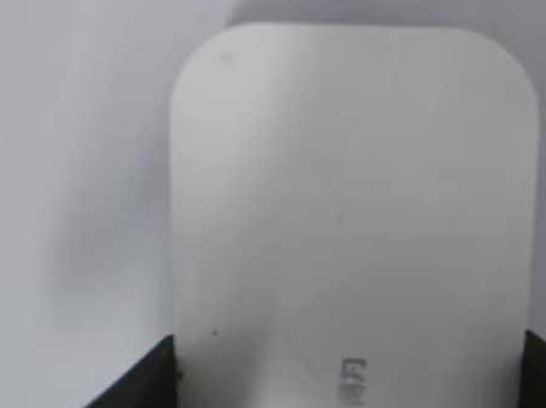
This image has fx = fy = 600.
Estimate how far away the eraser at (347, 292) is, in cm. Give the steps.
Actual span: about 6.0 cm
Edge pixels: (174, 292), (528, 292)
Span in pixels = 528 - 174 = 354 px
Depth = focal length * actual span / span in pixels = 600 * 6.0 / 354 = 10.2 cm
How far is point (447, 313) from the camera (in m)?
0.102
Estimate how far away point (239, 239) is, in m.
0.101
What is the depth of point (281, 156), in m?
0.098
